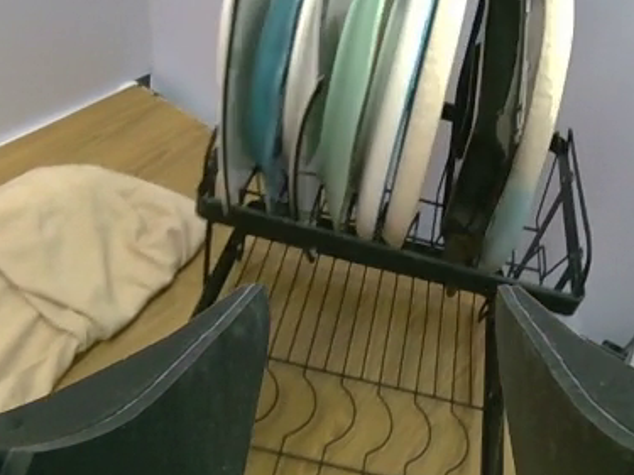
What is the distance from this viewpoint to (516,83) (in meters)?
0.339

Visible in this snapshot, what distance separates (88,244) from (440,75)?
440 millimetres

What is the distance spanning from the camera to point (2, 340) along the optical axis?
1.977 feet

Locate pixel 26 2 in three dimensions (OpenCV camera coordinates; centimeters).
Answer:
(-31.0, -25.4, 74.9)

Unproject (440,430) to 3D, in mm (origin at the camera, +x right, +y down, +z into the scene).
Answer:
(112, 174, 593)

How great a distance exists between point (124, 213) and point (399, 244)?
38.5 cm

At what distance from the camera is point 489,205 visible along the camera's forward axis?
1.286ft

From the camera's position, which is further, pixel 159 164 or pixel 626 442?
pixel 159 164

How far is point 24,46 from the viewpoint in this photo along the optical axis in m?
0.779

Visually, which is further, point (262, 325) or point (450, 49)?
point (450, 49)

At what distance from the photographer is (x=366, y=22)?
1.233 feet

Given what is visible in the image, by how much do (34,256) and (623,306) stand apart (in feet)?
2.097

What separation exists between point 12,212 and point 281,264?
0.260 meters

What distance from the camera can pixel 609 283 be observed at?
0.752 metres

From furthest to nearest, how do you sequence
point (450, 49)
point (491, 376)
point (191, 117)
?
1. point (191, 117)
2. point (491, 376)
3. point (450, 49)

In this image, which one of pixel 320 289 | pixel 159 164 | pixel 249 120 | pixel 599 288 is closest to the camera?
pixel 249 120

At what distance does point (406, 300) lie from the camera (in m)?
0.708

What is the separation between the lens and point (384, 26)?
37.8 cm

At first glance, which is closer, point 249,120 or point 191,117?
point 249,120

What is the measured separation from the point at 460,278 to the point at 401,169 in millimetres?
91

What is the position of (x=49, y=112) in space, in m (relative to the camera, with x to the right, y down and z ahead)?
(-0.326, -0.155, 0.860)

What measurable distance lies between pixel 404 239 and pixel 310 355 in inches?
9.48

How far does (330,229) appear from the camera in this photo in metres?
0.435
